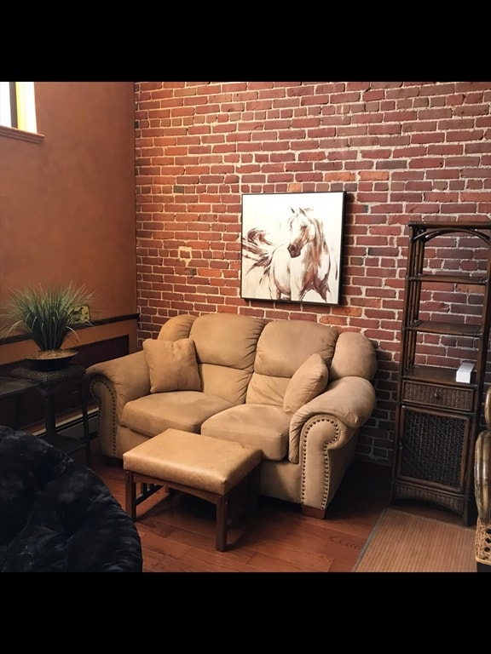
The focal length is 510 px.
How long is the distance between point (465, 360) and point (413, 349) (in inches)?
14.0

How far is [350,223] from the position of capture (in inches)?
135

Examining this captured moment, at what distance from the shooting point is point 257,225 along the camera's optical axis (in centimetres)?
372

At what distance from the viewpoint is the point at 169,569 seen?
2357 millimetres

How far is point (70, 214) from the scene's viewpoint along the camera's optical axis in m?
3.61

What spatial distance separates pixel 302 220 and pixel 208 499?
77.3 inches

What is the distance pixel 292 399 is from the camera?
304 cm

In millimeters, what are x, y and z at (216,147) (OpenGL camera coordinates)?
(-220, 1343, -3850)

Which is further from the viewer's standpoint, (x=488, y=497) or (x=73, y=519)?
(x=488, y=497)

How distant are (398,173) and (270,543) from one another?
7.61 feet

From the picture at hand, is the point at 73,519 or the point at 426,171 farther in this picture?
the point at 426,171

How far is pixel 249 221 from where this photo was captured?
148 inches

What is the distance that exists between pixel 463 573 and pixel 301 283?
200 cm

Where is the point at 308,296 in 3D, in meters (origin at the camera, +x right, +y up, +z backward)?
(0.44, 0.21, -3.60)

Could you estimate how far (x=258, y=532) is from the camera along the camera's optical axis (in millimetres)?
2686

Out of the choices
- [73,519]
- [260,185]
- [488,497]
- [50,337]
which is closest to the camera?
[73,519]

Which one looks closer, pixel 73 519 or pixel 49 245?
pixel 73 519

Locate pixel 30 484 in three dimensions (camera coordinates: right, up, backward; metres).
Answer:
(-0.69, -0.50, -1.64)

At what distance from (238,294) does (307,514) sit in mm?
1714

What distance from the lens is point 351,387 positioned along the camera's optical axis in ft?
9.78

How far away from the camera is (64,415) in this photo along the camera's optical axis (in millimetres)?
3668

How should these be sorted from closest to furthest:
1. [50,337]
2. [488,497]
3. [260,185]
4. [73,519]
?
[73,519], [488,497], [50,337], [260,185]

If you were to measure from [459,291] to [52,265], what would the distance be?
104 inches
